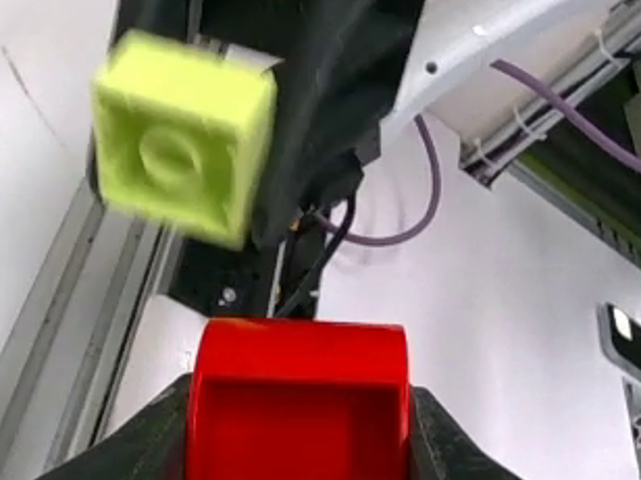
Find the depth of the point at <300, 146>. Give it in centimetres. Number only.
18.1
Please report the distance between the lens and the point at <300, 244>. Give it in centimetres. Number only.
63.3
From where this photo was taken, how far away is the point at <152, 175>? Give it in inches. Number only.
6.7
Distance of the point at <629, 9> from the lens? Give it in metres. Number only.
0.738
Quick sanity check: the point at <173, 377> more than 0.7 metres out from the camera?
no
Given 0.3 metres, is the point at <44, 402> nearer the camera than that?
no
